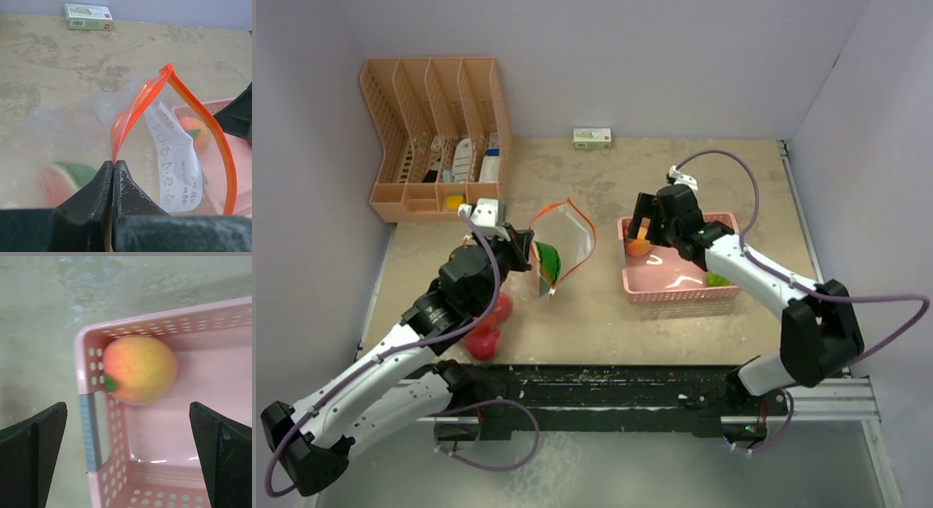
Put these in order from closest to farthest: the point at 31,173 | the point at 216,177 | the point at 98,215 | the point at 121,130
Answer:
1. the point at 98,215
2. the point at 121,130
3. the point at 31,173
4. the point at 216,177

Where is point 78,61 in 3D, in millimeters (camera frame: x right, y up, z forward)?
(-107, 143, 541)

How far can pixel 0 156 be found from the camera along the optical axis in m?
0.387

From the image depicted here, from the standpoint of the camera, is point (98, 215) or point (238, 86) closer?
point (98, 215)

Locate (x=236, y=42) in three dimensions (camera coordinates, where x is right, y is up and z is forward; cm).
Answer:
(35.9, 27.2, 77.5)

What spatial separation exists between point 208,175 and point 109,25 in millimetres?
430

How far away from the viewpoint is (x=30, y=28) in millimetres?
555

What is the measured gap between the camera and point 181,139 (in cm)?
23.8

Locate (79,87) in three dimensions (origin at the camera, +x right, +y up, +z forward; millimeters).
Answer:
(-97, 79, 503)

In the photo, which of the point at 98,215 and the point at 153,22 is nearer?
the point at 98,215

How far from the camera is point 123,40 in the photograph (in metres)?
0.623

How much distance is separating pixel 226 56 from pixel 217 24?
0.150m

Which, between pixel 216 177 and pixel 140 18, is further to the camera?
pixel 140 18

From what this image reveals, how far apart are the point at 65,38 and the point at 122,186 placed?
0.543 metres

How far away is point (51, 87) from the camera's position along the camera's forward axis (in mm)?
485

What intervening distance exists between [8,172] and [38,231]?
39.1cm

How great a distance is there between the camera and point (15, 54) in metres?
0.504

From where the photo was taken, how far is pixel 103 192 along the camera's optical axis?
0.307 feet

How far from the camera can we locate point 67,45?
1.829ft

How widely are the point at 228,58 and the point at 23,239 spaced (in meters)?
0.779

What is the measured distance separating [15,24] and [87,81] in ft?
0.722

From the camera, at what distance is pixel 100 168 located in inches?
5.01

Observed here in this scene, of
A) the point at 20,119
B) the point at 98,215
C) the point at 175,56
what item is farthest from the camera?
the point at 175,56
